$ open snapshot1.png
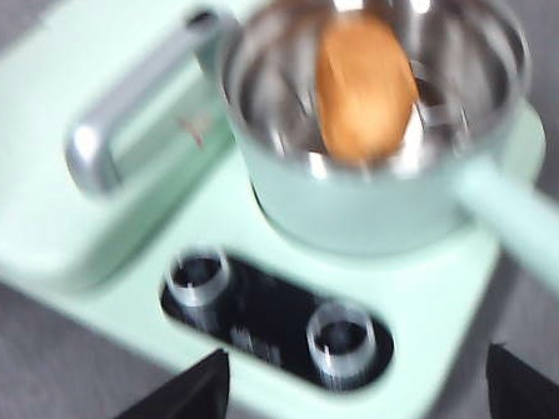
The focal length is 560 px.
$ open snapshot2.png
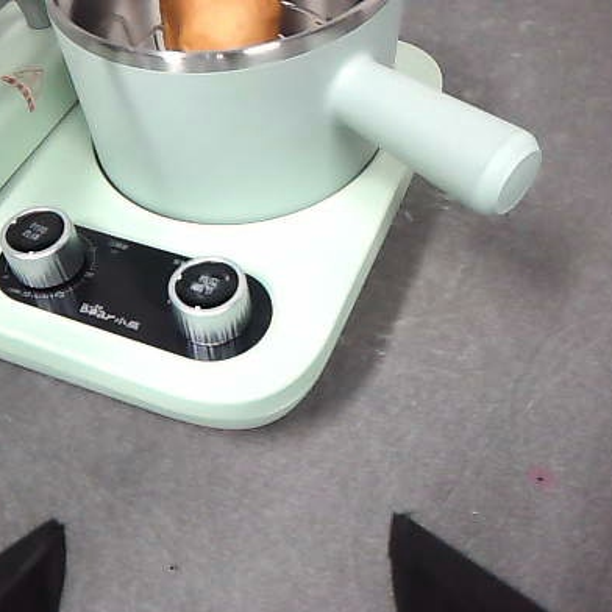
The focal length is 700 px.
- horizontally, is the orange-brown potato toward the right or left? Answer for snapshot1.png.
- Right
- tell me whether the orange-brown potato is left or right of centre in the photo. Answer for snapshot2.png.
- Left
